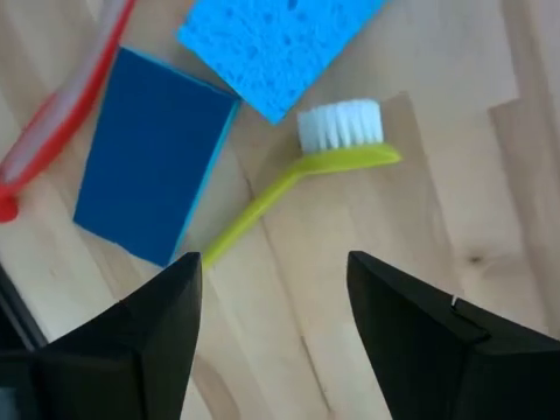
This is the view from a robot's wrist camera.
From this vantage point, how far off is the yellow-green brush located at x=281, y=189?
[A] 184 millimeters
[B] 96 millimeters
A
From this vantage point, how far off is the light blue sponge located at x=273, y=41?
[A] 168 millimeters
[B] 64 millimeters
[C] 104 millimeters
A
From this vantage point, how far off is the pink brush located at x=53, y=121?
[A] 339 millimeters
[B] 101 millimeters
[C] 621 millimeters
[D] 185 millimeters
D
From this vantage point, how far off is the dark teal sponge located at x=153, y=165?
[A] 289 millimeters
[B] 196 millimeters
B
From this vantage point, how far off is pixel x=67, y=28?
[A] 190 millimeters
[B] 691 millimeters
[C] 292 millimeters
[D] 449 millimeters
A
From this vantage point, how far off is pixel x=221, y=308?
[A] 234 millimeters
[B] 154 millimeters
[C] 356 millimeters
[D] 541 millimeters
A
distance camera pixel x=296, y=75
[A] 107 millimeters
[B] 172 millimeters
B
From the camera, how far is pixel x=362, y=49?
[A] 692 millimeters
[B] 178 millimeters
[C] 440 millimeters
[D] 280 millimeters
B
